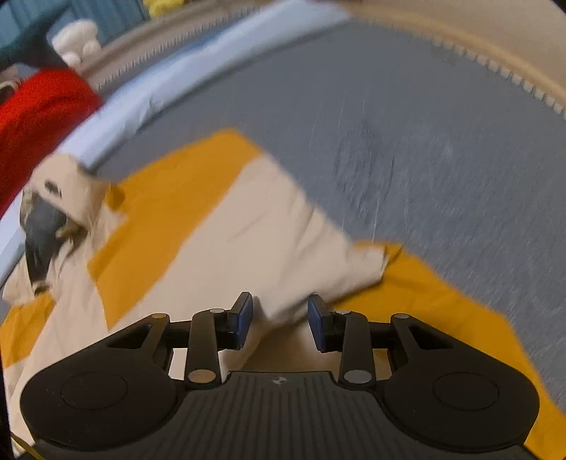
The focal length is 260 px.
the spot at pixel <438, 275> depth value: 0.195 metres
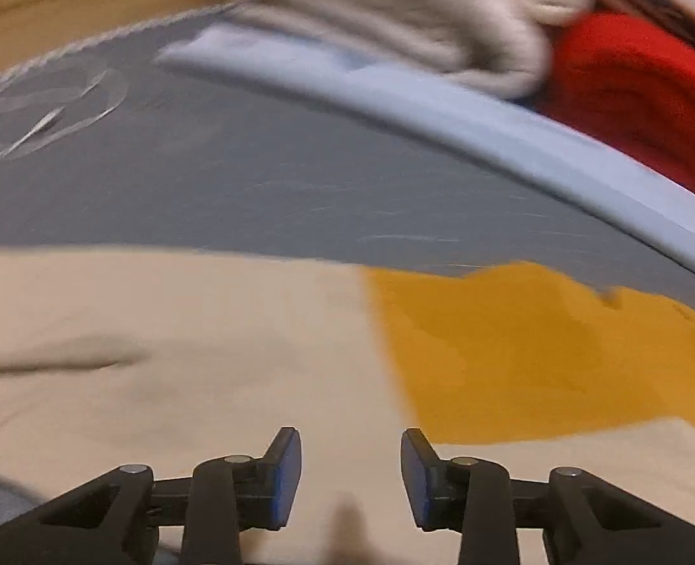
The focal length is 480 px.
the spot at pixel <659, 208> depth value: 0.502 metres
